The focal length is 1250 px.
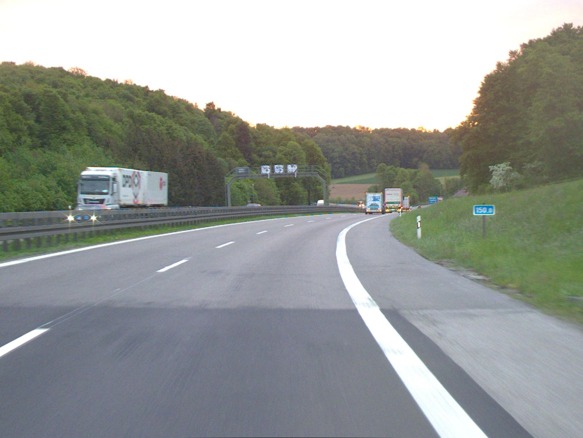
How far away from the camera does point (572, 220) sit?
2999 centimetres

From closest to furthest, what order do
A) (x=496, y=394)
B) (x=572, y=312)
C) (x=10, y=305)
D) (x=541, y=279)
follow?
1. (x=496, y=394)
2. (x=572, y=312)
3. (x=10, y=305)
4. (x=541, y=279)

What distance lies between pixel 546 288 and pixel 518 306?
1.54 m

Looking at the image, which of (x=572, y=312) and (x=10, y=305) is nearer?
(x=572, y=312)

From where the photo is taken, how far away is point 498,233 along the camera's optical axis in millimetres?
36541

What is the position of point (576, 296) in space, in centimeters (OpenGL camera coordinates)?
(391, -106, -1717)

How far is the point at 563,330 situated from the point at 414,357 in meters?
3.20

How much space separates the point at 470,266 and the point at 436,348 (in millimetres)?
16184

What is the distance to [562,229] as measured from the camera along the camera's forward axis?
30.7 m

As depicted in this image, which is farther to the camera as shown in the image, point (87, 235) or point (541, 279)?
point (87, 235)

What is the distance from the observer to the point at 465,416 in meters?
9.07

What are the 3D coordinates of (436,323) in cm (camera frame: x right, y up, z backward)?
(185, -132, -1594)

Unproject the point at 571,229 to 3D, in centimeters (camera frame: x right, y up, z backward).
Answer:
(669, -24, -2984)

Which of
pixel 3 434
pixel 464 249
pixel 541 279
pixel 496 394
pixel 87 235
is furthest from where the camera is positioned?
pixel 87 235

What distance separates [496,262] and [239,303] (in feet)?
30.5

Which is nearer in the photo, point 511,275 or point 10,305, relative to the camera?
point 10,305

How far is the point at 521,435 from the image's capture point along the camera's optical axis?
8.35m

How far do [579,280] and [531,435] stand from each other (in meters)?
11.3

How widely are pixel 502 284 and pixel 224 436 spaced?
50.6 feet

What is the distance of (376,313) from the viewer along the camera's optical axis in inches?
681

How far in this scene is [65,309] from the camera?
1771cm

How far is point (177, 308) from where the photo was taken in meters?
18.2

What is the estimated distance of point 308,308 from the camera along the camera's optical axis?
18.2 m
